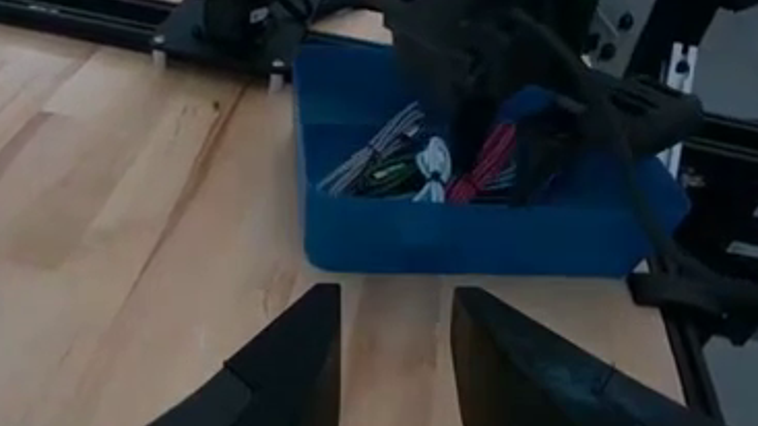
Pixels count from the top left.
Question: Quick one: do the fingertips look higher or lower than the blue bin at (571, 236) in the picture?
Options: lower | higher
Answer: lower

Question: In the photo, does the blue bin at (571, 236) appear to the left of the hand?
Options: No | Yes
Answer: No

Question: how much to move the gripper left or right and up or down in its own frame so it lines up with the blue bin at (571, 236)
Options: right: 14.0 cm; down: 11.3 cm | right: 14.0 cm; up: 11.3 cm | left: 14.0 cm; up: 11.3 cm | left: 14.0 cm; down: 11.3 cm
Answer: right: 14.0 cm; down: 11.3 cm

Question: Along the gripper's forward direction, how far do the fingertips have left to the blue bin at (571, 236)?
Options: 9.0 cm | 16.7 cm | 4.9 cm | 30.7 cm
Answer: 30.7 cm

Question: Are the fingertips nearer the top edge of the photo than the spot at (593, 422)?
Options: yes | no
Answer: yes

